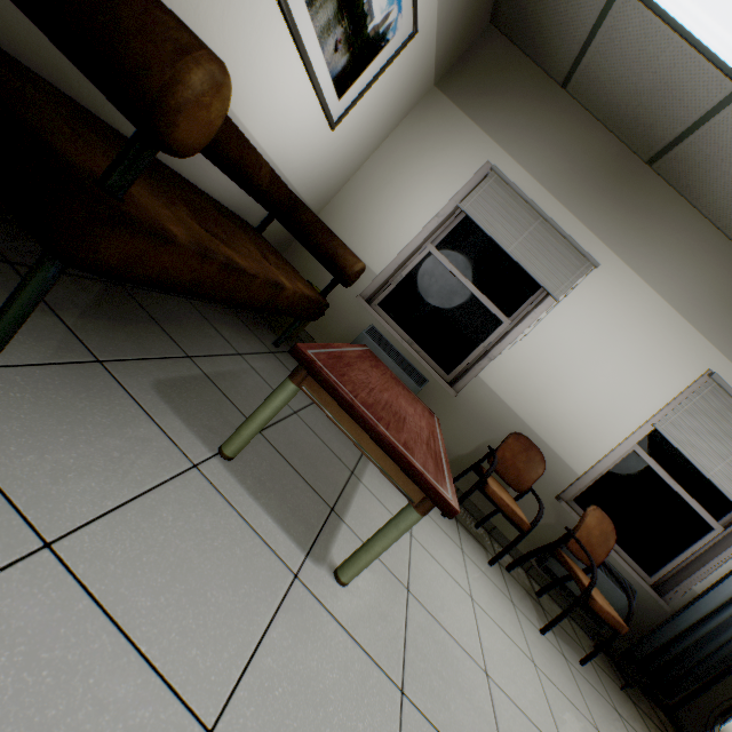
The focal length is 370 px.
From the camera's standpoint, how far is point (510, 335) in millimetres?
3430

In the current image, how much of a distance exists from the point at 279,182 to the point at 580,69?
8.62ft

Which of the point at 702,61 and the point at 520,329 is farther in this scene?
the point at 520,329

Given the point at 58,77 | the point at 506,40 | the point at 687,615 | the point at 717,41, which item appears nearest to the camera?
the point at 58,77

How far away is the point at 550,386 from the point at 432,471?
8.37 ft

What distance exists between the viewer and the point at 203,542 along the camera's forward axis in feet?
3.42

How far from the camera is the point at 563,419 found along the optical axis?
342 centimetres

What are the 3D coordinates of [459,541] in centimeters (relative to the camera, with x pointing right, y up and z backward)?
(69, -131, -273)

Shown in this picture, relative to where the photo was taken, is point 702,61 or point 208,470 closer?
point 208,470

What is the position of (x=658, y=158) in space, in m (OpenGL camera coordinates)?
(2.45, 1.74, -3.06)

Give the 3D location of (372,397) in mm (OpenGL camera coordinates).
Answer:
(26, -132, -1539)

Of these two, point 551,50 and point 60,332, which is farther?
point 551,50

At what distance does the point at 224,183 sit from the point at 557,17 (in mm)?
2818

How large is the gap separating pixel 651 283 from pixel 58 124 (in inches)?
160

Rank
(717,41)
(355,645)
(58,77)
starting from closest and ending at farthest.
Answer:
(355,645)
(58,77)
(717,41)

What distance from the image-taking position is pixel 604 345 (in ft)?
10.9

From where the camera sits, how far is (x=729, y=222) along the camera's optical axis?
9.84ft

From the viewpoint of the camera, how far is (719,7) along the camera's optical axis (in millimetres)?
2025

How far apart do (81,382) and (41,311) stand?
0.34 metres

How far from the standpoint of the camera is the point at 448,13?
9.11ft

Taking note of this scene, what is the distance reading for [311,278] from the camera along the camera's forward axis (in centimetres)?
371

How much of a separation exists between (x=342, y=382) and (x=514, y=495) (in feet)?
9.56

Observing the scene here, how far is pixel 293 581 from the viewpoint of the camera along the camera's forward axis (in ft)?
3.90
